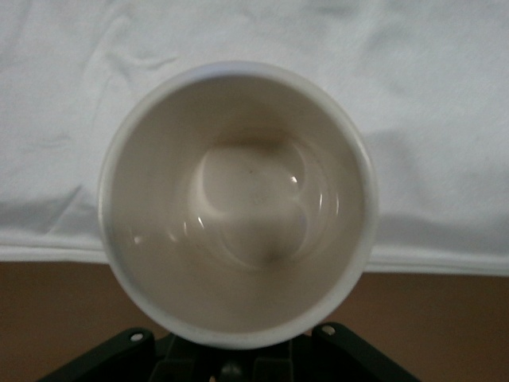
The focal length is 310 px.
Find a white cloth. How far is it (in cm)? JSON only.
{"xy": [416, 69], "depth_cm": 23.9}
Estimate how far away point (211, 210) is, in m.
0.182
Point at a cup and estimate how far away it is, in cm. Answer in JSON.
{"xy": [239, 198], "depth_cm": 18.2}
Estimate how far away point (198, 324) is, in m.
0.107
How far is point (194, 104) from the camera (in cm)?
12.4
